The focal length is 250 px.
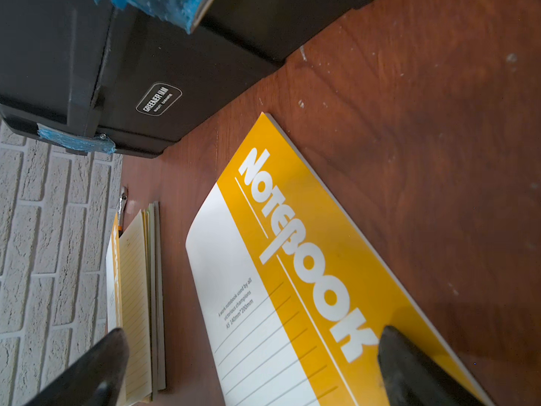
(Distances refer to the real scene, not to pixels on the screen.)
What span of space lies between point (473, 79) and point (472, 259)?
0.057 metres

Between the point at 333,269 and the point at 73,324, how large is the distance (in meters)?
0.727

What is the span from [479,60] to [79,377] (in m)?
0.156

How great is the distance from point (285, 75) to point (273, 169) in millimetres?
59

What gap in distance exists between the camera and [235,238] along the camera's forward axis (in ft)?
0.613

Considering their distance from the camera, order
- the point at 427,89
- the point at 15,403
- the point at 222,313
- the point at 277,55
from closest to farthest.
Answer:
the point at 427,89
the point at 277,55
the point at 222,313
the point at 15,403

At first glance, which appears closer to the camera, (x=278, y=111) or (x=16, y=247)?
(x=278, y=111)

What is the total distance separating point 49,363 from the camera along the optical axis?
0.544 metres

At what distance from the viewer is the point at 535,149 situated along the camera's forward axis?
0.078 metres

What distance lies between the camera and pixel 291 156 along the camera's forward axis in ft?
0.497

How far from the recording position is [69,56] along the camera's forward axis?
0.144 metres

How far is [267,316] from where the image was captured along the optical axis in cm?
15.3

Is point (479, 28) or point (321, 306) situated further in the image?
point (321, 306)

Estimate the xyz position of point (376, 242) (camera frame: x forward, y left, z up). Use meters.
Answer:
(0.109, -0.044, -0.015)

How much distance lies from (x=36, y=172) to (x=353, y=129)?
752 mm

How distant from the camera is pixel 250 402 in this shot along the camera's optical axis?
0.156 m

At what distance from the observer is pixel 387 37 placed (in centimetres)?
11.5

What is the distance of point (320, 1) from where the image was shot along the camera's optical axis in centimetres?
11.6

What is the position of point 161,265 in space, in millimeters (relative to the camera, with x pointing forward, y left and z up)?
(307, 138, -72)

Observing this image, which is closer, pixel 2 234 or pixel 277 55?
pixel 277 55

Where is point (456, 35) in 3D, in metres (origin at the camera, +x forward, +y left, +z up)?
(0.096, -0.068, 0.057)

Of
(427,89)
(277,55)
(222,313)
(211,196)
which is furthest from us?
(211,196)

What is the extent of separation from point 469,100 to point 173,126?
236mm
